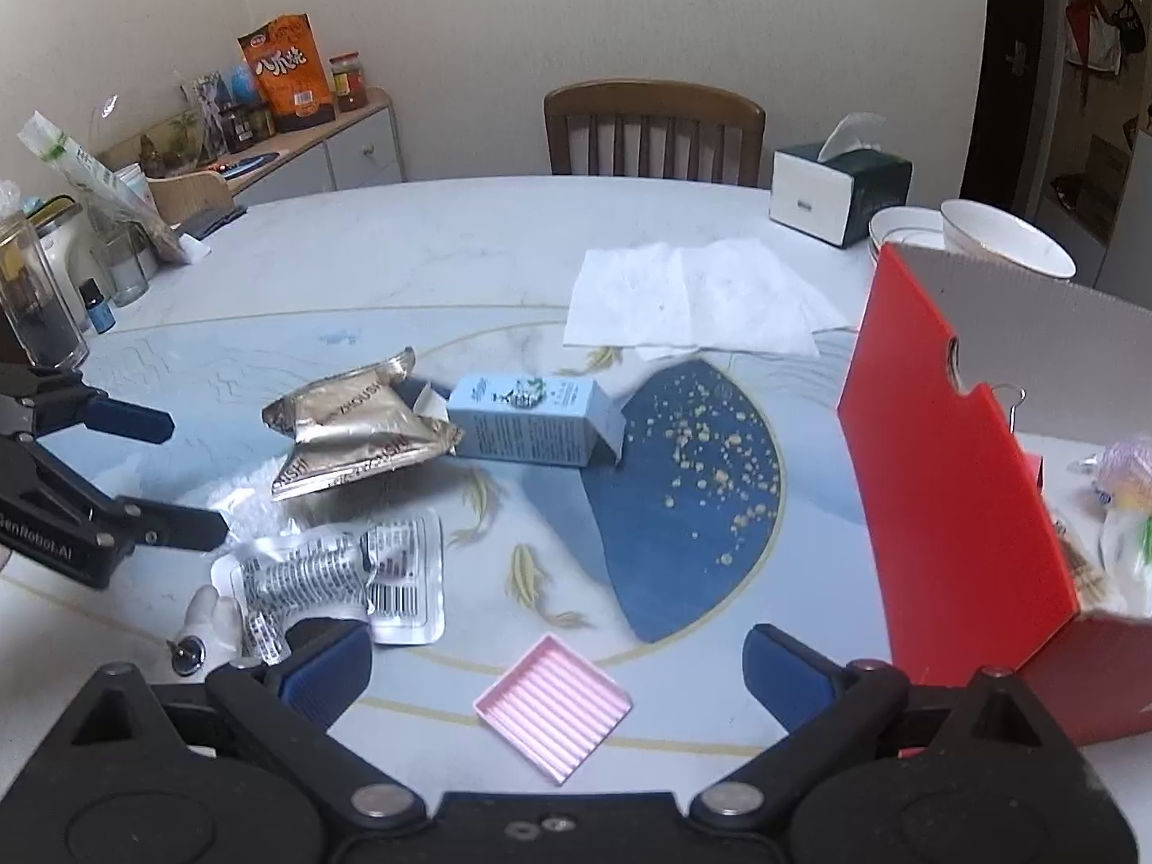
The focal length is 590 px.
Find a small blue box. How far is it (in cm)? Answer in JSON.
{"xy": [548, 420], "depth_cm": 28.0}
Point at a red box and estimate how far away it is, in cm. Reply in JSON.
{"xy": [971, 574], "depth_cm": 15.8}
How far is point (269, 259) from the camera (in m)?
0.53
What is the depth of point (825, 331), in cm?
37.4
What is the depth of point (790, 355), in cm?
35.6
